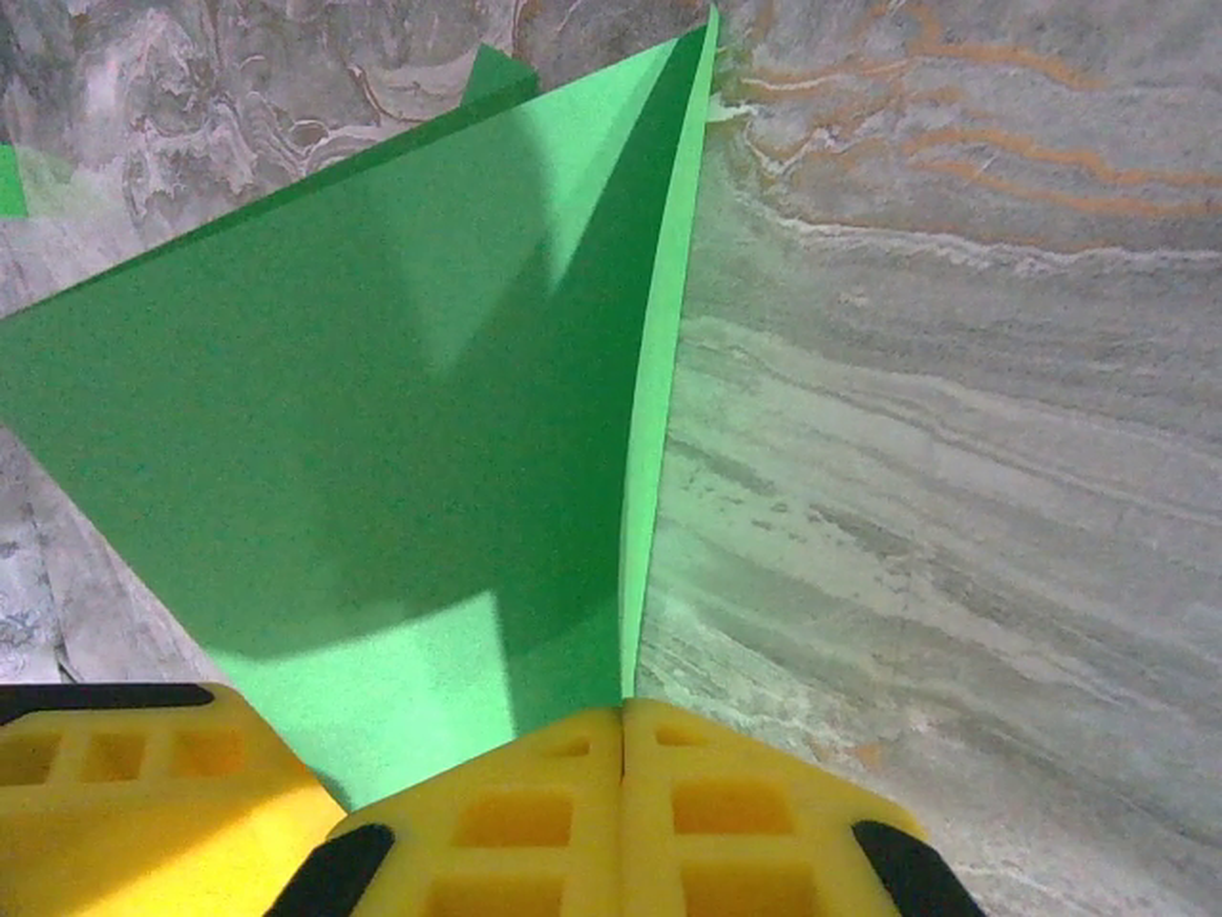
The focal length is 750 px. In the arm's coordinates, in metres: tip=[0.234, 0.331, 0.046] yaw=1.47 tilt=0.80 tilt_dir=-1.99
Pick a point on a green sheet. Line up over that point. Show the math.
Green sheet: at (422, 553)
Going straight down, the gripper lands at: (755, 658)
Gap right in the image ~ -0.031 m
Gap up in the image ~ 0.020 m
Image right, in the arm's axes = (cos(yaw), sin(yaw)) = (cos(1.47), sin(1.47)) = (0.101, 0.995)
Image up, in the arm's axes = (-sin(yaw), cos(yaw)) = (-0.995, 0.101)
Move = gap right * image right + gap up * image up = -0.031 * (0.101, 0.995) + 0.020 * (-0.995, 0.101) = (-0.023, -0.029) m
Target = tip + move = (0.234, 0.331) + (-0.023, -0.029) = (0.211, 0.302) m
Length of the move = sqrt((-0.023)**2 + (-0.029)**2) = 0.037 m
Lined up before the move (within 0.02 m)? 0.037 >= 0.02, so no
